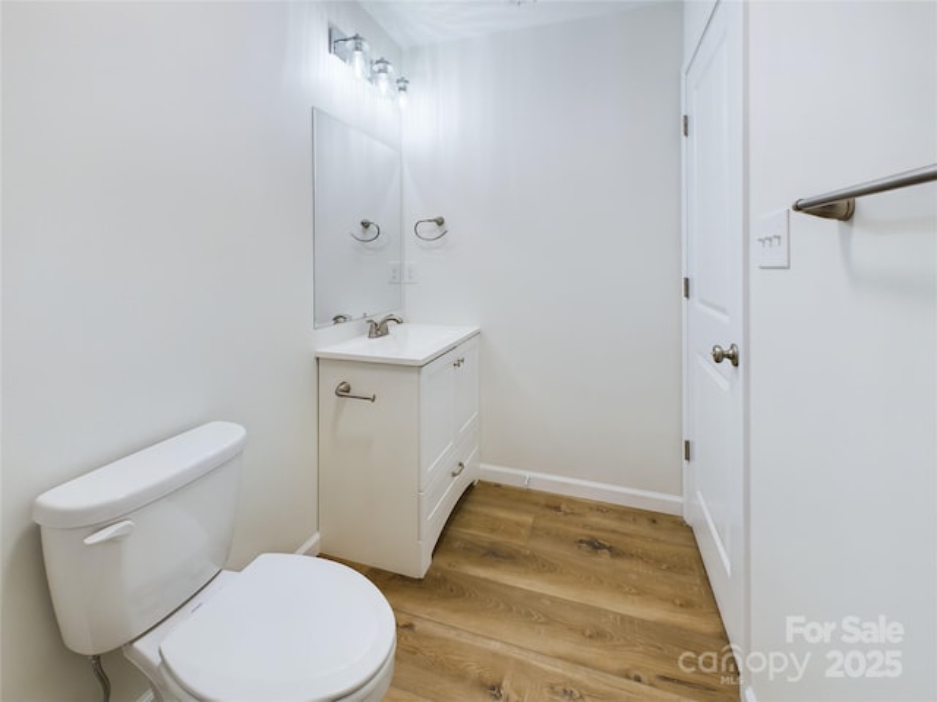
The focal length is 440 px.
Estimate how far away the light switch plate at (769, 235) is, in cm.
98.5
